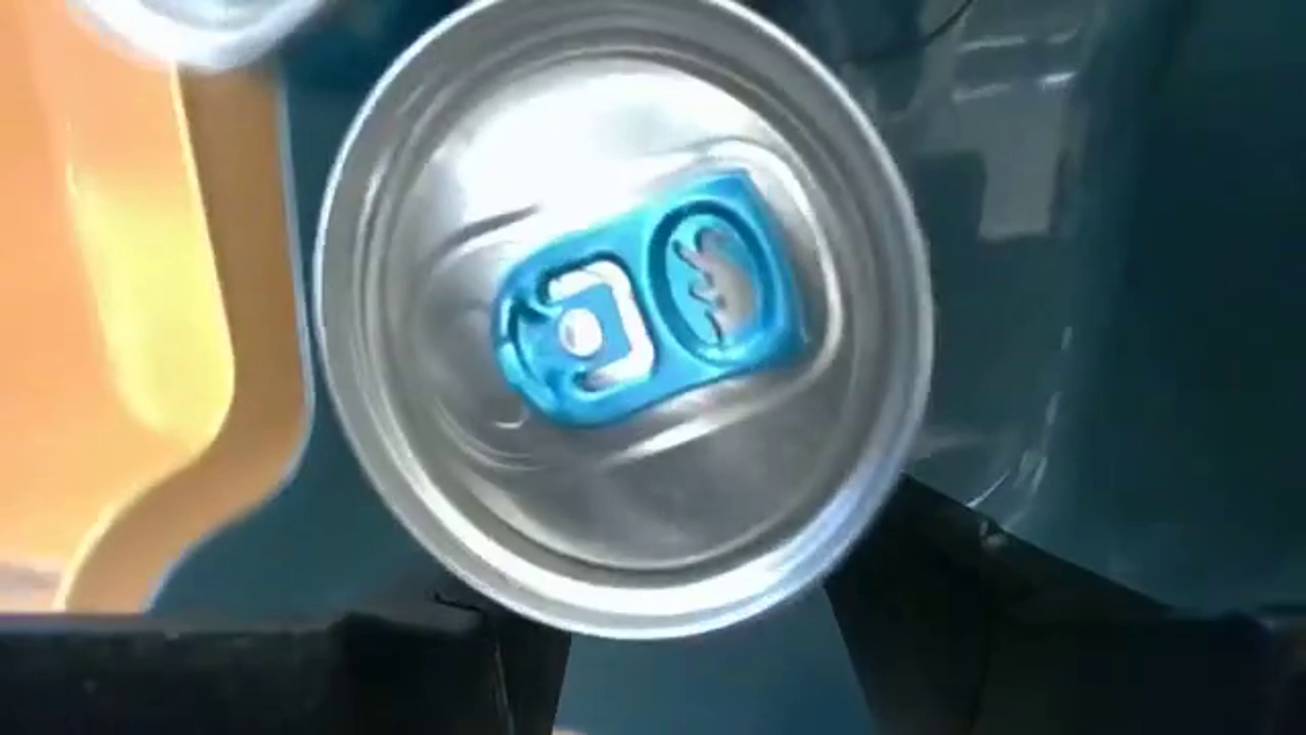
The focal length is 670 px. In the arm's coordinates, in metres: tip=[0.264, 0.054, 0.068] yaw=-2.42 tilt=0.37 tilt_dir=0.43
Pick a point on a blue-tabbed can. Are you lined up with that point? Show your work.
Blue-tabbed can: at (621, 325)
Spot straight below the gripper: (782, 372)
Gap right in the picture ≈ 0.001 m
Gap up in the picture ≈ 0.033 m
Picture right, in the arm's axes = (cos(yaw), sin(yaw)) = (cos(-2.42), sin(-2.42)) = (-0.751, -0.661)
Picture up, in the arm's axes = (-sin(yaw), cos(yaw)) = (0.661, -0.751)
Move = gap right · picture right + gap up · picture up = 0.001 · (-0.751, -0.661) + 0.033 · (0.661, -0.751) = (0.021, -0.025) m
Target = tip + move = (0.264, 0.054) + (0.021, -0.025) = (0.285, 0.029) m
Distance to move = √(0.021² + (-0.025)²) = 0.033 m
Lined up (within 0.02 m)? 0.033 ≥ 0.02, so no
